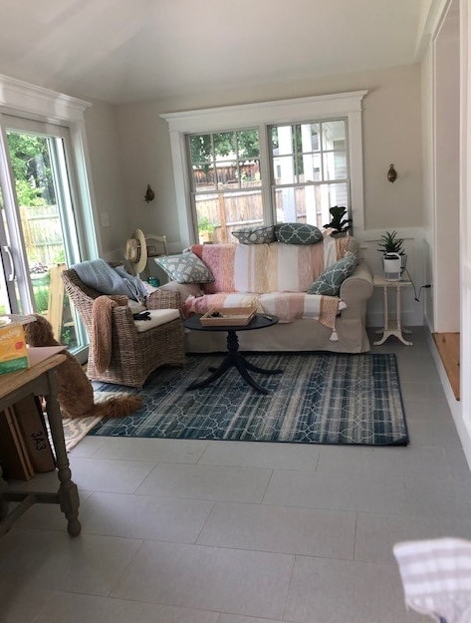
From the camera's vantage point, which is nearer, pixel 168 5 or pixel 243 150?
pixel 168 5

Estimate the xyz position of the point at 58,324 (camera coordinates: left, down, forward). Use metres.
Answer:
(1.49, 0.11, 4.52)

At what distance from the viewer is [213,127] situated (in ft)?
17.2

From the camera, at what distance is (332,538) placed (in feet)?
6.87

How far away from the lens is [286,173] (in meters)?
5.28

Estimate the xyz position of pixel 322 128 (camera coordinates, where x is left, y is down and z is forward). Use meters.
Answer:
(-0.82, -1.73, 5.11)

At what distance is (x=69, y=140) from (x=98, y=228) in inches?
31.4

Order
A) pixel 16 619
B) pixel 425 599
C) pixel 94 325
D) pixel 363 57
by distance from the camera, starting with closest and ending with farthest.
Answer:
pixel 425 599 < pixel 16 619 < pixel 94 325 < pixel 363 57

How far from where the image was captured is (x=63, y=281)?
4.30 metres

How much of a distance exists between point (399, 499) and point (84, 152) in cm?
387

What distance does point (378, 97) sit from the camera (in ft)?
15.9

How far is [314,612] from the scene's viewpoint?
173 centimetres

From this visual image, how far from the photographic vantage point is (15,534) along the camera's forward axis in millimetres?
2307

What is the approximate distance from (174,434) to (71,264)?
7.44 ft

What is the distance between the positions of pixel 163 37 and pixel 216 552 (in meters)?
3.99

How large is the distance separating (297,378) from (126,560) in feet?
6.77

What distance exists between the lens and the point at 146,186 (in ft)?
18.2

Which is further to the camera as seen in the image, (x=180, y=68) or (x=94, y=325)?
(x=180, y=68)

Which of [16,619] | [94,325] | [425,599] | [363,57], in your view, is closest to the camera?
[425,599]

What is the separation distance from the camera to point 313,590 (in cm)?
183

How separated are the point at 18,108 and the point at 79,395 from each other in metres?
2.11

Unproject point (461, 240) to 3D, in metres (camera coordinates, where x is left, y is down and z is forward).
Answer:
(-1.06, -0.33, 2.53)
